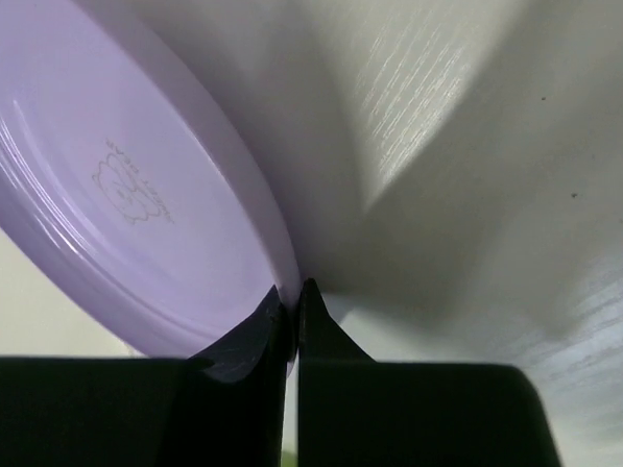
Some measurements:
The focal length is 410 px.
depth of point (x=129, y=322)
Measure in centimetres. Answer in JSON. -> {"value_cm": 22.1}
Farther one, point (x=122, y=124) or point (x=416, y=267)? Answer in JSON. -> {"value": "point (x=122, y=124)"}
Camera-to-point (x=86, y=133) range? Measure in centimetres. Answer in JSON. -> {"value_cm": 15.6}
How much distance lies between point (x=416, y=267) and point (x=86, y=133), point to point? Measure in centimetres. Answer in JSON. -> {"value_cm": 13.2}
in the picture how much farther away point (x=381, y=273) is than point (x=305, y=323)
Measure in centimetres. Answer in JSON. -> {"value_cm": 2.4}
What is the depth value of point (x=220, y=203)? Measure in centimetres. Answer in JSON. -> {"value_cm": 13.8}
